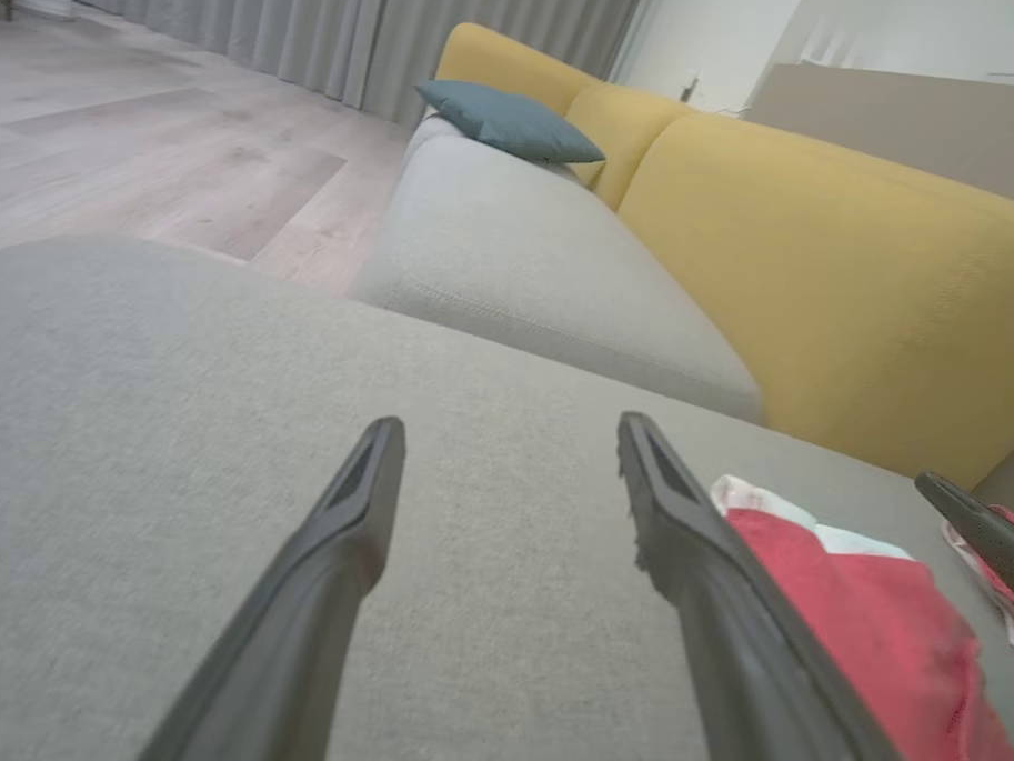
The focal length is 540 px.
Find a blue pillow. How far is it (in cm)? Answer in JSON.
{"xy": [500, 118], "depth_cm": 158.7}
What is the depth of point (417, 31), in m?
3.228
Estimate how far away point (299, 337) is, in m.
0.353
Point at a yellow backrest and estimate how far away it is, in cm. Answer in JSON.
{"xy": [910, 303], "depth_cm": 64.2}
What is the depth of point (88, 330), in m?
0.287
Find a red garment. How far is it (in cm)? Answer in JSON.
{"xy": [894, 634], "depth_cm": 24.6}
